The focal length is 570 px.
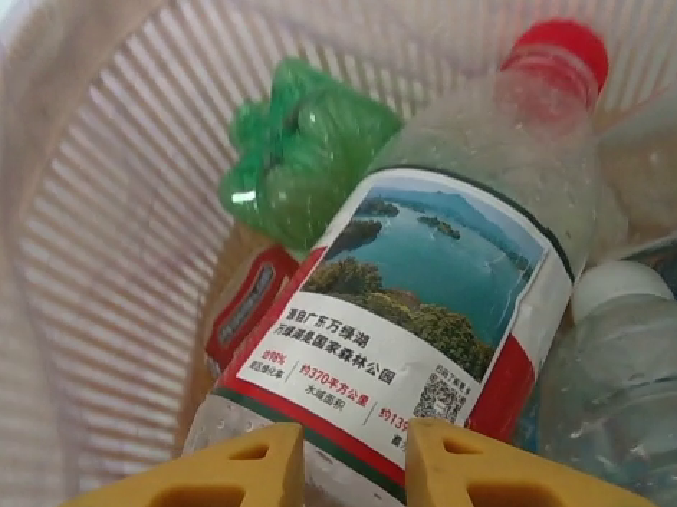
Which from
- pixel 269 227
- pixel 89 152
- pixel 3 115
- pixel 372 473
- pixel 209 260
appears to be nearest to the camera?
pixel 372 473

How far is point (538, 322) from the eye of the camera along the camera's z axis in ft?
0.407

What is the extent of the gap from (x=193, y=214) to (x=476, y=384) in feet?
0.382

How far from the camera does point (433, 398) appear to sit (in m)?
0.106

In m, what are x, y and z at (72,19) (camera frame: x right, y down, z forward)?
(-0.064, -0.057, 0.136)

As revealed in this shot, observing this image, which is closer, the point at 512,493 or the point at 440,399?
the point at 512,493

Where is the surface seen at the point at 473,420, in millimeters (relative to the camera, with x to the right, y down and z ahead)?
(26, 32, 109)

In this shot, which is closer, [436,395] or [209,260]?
[436,395]

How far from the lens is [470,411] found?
0.109 meters

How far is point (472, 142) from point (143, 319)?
0.372 ft

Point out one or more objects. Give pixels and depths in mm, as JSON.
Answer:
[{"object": "red-capped bottle", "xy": [452, 260], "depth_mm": 118}, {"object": "bin", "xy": [79, 187], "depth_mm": 150}, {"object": "green bottle", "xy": [301, 151], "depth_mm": 164}]

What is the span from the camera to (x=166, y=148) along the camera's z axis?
17.3 centimetres

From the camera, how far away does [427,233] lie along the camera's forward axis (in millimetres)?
121

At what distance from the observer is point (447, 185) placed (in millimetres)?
127

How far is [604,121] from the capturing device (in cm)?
19.6

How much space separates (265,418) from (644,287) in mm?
117

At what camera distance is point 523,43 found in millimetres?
167

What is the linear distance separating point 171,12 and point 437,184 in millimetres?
85
